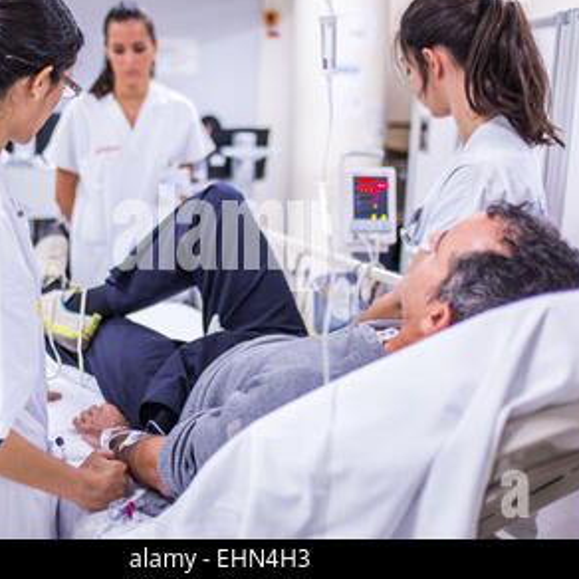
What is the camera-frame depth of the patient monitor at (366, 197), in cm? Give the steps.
Opposite edges: (368, 153), (369, 253)
True span across the line of sight ≈ 24.8 cm
Apparent span = √((369 - 368)² + (253 - 153)²) = 100 px
Focal length ≈ 720 px
Depth = focal length · true span / apparent span = 720 · 24.8 / 100 = 178.6 cm
